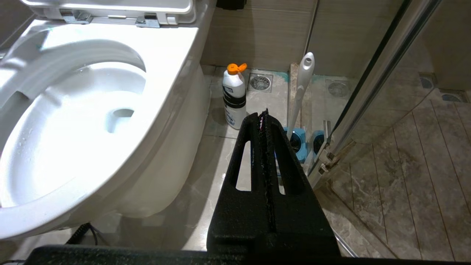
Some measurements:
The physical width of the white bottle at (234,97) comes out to 7.1 cm.
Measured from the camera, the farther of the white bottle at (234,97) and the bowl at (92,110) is the white bottle.
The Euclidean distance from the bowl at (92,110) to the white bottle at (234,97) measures 37.6 cm.
